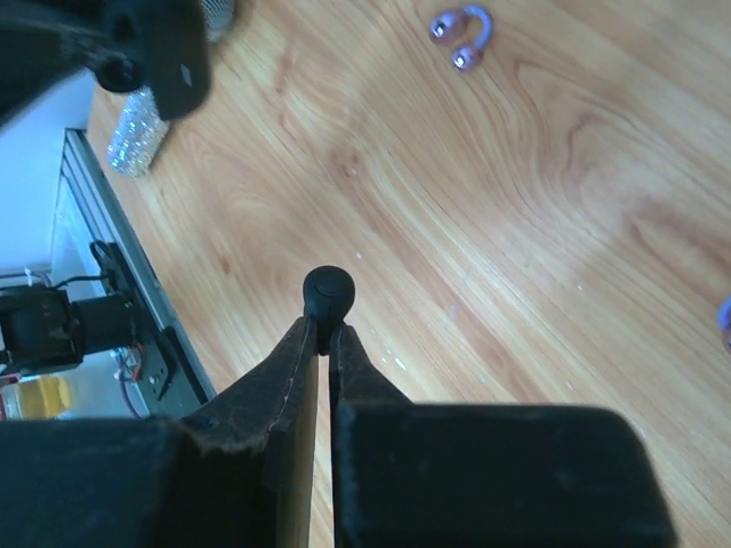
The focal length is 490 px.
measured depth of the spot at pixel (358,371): 9.9 centimeters
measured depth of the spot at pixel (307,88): 31.8 centimeters
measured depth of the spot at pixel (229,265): 41.6 centimeters
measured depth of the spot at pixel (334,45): 29.7 centimeters
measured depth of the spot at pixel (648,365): 20.0 centimeters
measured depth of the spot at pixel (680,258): 18.8 centimeters
